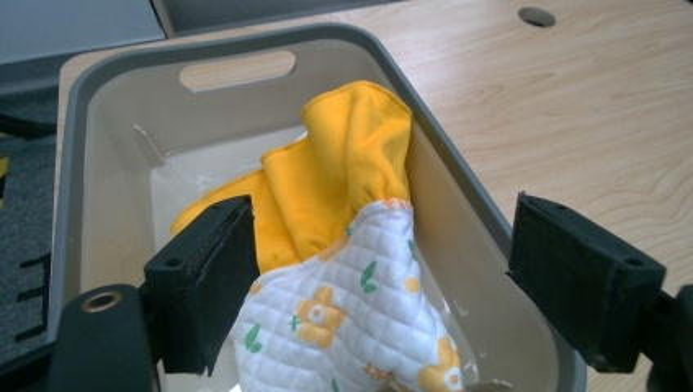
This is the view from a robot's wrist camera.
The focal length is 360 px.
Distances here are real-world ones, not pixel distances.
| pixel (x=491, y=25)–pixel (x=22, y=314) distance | 42.2 in |
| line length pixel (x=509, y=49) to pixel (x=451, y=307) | 12.8 in |
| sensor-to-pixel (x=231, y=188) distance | 9.0 in |
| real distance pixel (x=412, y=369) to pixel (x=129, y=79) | 9.5 in |
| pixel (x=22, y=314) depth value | 30.8 in |
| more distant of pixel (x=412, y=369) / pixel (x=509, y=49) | Pixel (x=509, y=49) |
